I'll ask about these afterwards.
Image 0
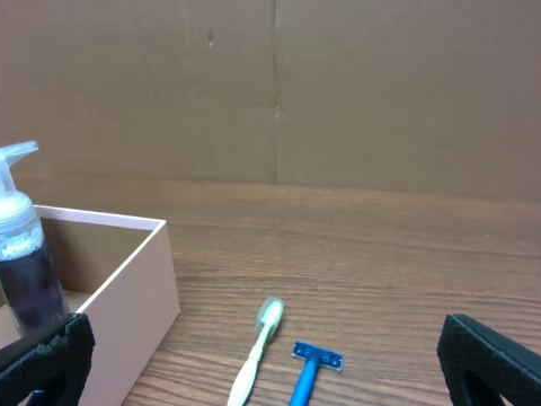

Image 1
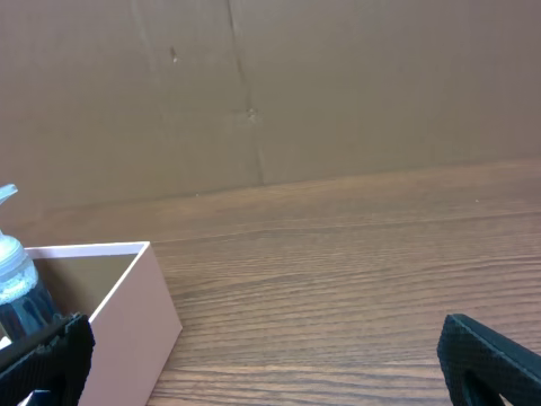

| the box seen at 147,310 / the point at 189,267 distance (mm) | 155 |
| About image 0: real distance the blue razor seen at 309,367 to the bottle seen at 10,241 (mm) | 259 |
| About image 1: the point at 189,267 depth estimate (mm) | 456 |
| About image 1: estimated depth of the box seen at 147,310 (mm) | 301 |
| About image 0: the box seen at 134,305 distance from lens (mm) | 275 |
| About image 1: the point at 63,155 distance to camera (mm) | 652 |
